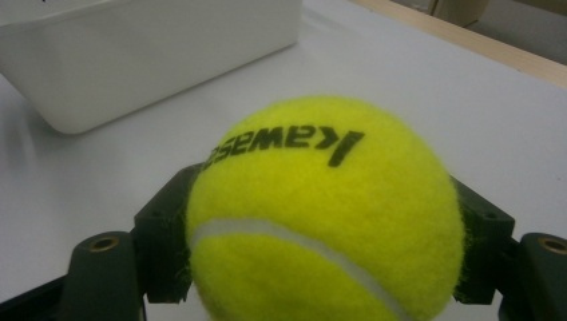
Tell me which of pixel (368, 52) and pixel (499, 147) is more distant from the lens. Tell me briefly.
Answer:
Comparing how far pixel (368, 52) and pixel (499, 147) are from the camera, the farther is pixel (368, 52).
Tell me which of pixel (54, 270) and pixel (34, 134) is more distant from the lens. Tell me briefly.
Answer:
Comparing how far pixel (54, 270) and pixel (34, 134) are from the camera, the farther is pixel (34, 134).
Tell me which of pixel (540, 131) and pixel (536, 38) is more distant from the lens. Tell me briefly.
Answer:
Comparing how far pixel (540, 131) and pixel (536, 38) are from the camera, the farther is pixel (536, 38).
